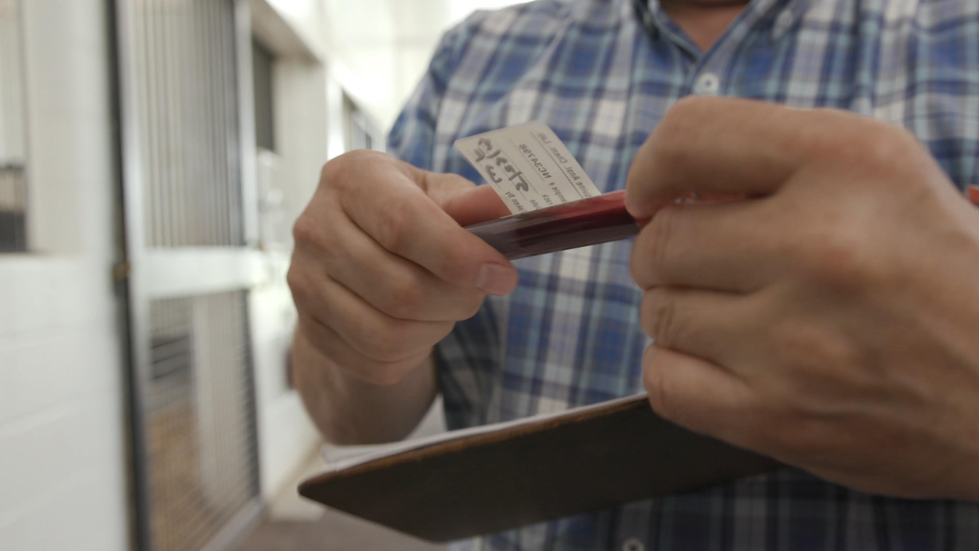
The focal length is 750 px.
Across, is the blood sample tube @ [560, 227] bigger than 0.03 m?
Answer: No
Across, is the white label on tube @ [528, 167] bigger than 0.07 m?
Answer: No
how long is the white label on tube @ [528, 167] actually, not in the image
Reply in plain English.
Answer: Best guess, 0.055 m.
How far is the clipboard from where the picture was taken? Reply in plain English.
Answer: Looks like 0.361 m.
